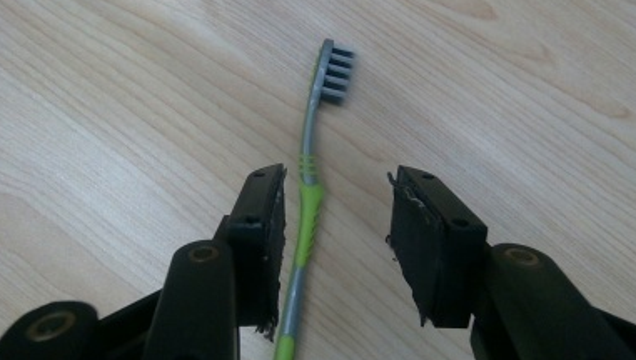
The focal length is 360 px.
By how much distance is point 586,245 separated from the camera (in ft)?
0.603

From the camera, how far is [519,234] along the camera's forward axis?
0.181 m

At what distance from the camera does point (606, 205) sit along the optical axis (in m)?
0.185

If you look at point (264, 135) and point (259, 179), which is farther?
point (264, 135)

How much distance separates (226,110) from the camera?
17.4cm

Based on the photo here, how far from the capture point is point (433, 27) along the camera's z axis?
0.183m

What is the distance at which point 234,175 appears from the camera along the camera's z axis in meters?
0.173

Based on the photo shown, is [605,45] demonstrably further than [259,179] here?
Yes

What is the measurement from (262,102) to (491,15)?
123mm

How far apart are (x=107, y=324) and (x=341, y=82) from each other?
0.445ft

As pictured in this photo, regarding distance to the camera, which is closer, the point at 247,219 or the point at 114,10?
the point at 247,219

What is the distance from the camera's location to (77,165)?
16.8cm

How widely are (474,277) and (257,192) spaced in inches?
2.05

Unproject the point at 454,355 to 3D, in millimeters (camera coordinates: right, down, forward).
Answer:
(66, 85, 177)

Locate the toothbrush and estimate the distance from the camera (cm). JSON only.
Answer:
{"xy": [309, 205], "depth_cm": 16.3}

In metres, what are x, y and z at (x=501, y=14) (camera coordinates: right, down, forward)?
(0.093, -0.084, 0.186)

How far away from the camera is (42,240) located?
0.165 metres
